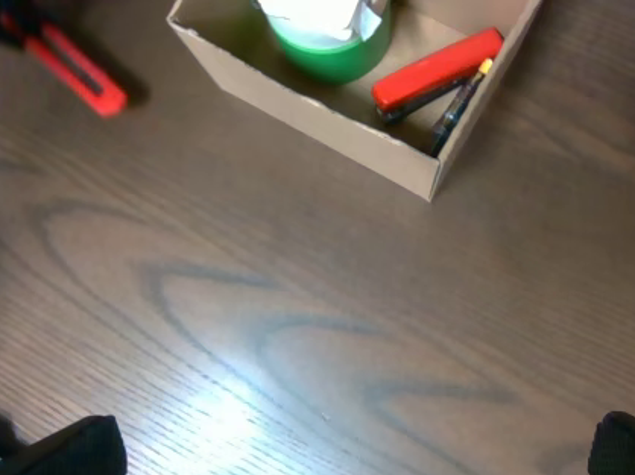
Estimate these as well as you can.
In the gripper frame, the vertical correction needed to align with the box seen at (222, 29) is 83 millimetres up.
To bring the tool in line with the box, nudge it left.
